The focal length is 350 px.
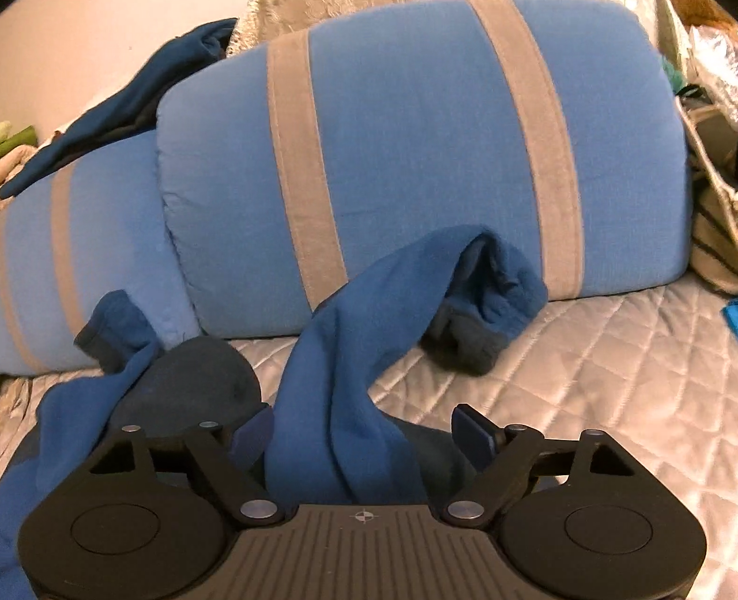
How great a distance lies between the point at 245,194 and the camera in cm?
30.6

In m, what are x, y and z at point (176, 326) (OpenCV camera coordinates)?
(-0.226, 0.029, 0.369)

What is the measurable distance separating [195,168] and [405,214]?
0.216 m

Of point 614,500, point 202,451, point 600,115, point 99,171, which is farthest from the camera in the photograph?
point 99,171

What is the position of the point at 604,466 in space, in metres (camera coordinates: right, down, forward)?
(0.061, 0.042, 0.068)

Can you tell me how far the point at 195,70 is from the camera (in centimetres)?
30.7

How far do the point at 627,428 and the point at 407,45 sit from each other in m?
0.342

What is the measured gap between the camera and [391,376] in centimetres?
29.1

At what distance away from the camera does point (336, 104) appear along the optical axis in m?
0.271

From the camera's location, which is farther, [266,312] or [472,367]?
[266,312]

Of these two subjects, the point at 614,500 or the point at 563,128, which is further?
the point at 563,128

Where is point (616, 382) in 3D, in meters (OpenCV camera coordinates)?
(0.177, 0.056, 0.199)

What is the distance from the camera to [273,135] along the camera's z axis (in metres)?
0.286

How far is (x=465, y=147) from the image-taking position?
261 millimetres

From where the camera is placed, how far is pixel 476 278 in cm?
26.1

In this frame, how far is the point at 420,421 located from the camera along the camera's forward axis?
9.69 inches

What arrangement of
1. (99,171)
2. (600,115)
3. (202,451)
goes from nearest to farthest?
(202,451) → (600,115) → (99,171)

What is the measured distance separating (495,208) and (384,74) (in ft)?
0.491

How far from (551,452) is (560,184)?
0.255 m

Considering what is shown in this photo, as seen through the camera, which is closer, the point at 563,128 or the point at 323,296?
the point at 563,128

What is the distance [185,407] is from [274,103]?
0.903 feet

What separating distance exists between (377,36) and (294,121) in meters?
0.112

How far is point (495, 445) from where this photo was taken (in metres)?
0.092
